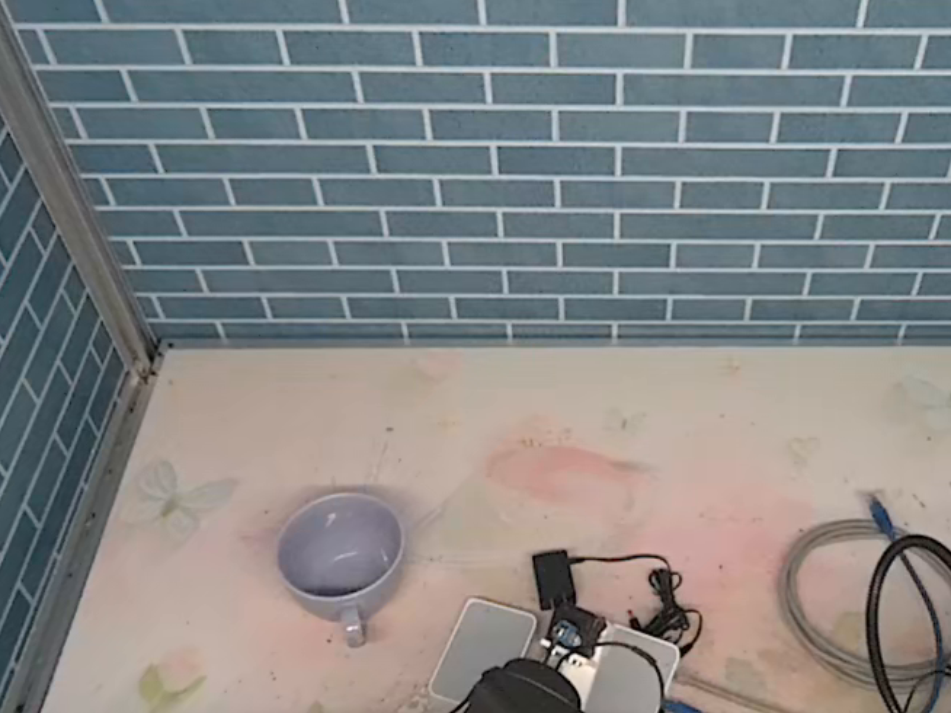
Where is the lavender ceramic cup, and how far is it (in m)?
(340, 555), 1.034 m
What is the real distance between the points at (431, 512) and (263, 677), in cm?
22.6
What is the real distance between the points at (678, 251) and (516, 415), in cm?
25.4
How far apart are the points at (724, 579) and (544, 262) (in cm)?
41.2
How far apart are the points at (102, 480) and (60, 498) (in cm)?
7.8
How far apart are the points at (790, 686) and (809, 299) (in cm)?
47.0
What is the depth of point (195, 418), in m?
1.183
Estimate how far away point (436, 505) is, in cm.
109.7
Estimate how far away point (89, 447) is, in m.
1.188
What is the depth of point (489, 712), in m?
0.658
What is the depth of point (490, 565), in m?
1.051
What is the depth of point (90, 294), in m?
1.183
